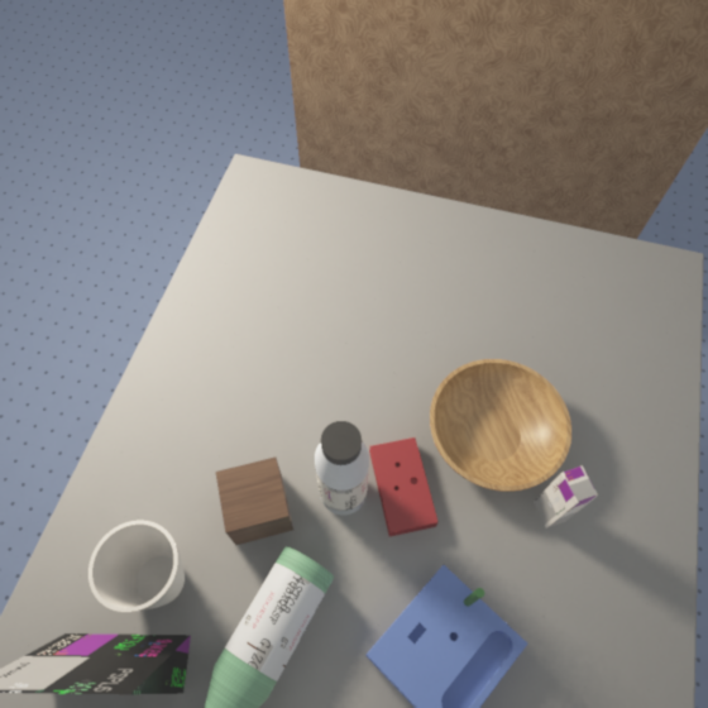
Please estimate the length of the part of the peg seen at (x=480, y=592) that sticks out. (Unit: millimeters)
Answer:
Roughly 56 millimetres
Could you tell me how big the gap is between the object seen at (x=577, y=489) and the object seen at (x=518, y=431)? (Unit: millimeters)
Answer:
Roughly 7 millimetres
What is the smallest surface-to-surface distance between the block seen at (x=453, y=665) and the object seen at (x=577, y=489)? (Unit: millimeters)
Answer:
Roughly 91 millimetres
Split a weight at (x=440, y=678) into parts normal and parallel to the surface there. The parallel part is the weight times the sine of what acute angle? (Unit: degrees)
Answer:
Roughly 0 degrees
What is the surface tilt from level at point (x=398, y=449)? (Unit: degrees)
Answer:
Roughly 0 degrees
